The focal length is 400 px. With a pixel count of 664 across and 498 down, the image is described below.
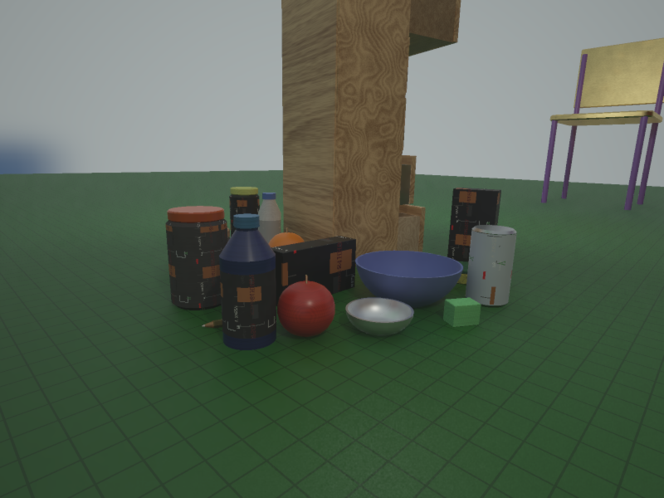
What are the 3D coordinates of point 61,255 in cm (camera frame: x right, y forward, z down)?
(-60.5, 90.2, 1.4)

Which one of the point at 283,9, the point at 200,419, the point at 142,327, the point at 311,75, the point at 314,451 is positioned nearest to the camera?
the point at 314,451

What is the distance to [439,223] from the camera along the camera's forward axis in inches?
56.54

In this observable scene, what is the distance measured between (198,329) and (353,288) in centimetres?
28.2

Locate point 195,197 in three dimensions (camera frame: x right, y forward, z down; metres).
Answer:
(-0.732, 2.157, -0.278)

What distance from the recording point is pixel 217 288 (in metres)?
0.601

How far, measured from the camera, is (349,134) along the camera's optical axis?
0.781 meters

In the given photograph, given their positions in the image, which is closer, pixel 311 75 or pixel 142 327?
pixel 142 327

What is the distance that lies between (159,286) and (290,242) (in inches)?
9.74

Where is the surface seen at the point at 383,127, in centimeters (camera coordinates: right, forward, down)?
(10.6, 81.9, -24.8)

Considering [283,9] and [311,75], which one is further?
[283,9]

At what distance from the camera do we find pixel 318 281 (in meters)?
0.651

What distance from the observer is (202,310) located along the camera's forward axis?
0.601m

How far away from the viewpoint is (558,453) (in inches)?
12.63

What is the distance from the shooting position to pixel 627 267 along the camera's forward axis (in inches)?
34.97

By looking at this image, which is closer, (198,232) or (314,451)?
(314,451)

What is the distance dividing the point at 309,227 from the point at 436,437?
610mm

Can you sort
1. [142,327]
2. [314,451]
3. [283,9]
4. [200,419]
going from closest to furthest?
[314,451] < [200,419] < [142,327] < [283,9]

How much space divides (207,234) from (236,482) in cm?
36.2

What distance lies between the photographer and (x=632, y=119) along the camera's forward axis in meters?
1.953

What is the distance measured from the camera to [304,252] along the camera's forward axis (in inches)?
24.36

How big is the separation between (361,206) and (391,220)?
0.088 m

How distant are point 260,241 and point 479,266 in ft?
1.152
